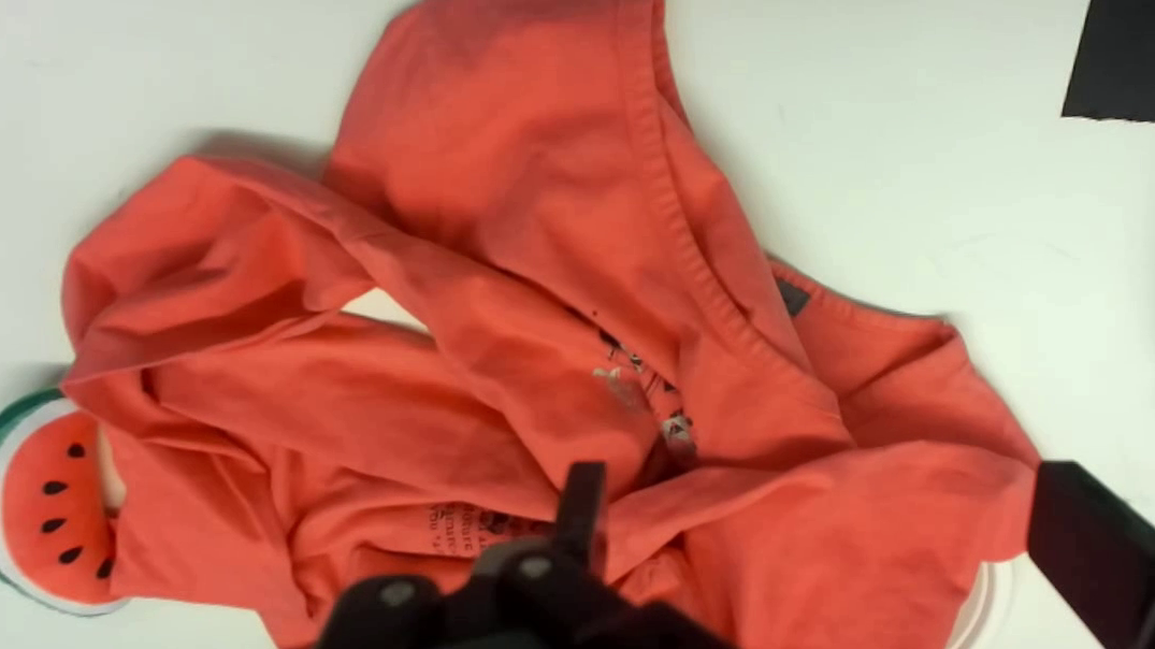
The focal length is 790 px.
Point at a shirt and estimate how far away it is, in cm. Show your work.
Position in the image: (531, 140)
Opposite edges: (73, 346), (953, 327)
Span in the image = sqrt((953 - 73)^2 + (346 - 327)^2) = 880 px
Actual span ≈ 37.7 cm
Depth = focal length * actual span / span in the image = 790 * 37.7 / 880 = 33.8 cm
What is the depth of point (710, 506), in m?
0.323
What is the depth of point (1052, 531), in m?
0.151
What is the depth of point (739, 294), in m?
0.316
